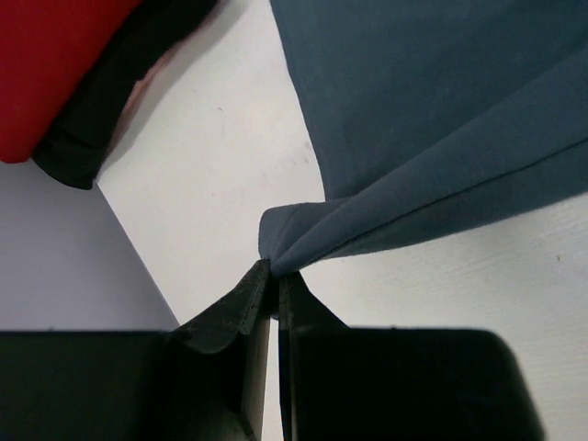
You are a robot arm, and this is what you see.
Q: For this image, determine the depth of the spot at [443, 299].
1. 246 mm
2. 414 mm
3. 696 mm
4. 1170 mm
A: 1
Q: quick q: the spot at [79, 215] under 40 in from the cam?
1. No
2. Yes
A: 2
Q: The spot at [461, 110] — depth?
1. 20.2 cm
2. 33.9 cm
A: 1
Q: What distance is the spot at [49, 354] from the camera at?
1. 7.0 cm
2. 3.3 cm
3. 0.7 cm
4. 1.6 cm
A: 2
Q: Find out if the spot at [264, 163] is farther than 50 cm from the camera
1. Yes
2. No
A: 2
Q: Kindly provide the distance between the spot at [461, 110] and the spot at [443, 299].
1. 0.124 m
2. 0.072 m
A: 1
